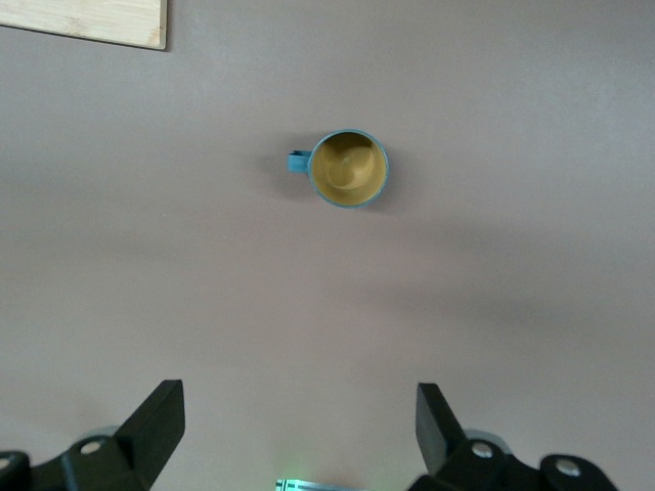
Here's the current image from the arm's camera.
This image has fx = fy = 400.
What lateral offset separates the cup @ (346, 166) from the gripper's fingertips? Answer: Right 0.035 m
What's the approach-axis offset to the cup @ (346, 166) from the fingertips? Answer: About 0.357 m
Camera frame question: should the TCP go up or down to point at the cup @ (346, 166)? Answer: Up
